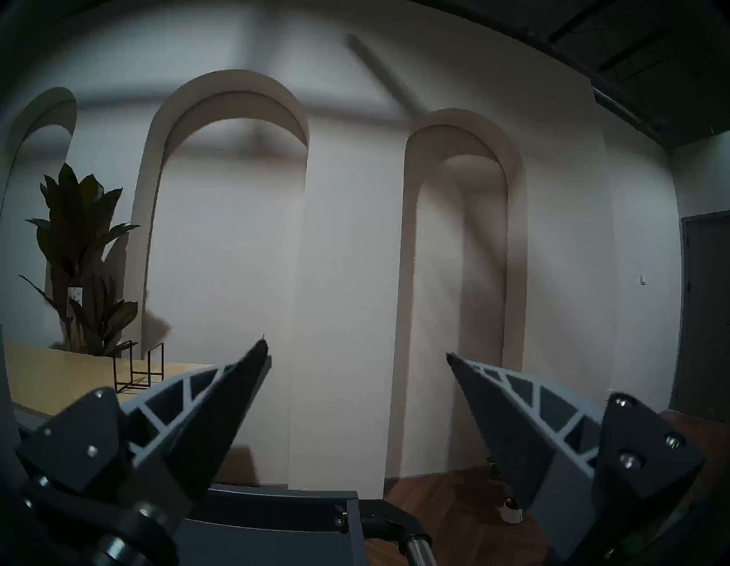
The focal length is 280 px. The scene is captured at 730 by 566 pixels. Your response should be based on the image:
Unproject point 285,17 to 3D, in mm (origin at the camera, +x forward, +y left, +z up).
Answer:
(1309, 428, 1501)

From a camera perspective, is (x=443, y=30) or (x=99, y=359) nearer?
(x=99, y=359)

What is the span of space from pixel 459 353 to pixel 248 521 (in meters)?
1.57

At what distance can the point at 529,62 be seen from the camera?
1649mm

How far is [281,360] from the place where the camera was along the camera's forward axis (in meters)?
1.44

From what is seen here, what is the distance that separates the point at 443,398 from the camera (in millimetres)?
1618

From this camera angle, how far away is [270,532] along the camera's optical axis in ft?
0.87

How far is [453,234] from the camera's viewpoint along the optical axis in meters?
1.67

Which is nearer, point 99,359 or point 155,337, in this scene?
point 99,359

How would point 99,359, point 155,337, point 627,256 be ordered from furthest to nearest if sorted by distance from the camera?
point 627,256 > point 155,337 > point 99,359

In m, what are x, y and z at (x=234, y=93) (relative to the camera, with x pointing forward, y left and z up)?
(1.425, 0.719, 1.079)

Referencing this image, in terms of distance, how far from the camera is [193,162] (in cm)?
138.0

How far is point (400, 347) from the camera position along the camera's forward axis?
1577 mm

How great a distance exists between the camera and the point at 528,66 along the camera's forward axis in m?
1.64

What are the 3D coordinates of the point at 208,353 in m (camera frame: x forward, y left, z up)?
(1.371, 0.790, -0.366)

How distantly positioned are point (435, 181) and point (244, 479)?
2.04 meters

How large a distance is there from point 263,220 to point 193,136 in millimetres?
624

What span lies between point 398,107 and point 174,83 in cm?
117.5

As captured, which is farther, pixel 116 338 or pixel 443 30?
pixel 443 30

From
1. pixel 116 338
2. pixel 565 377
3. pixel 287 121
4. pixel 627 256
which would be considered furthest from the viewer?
pixel 627 256

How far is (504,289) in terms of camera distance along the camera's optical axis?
1.72 m

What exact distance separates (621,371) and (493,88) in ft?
8.06

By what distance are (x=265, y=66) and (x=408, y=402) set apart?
6.548 ft
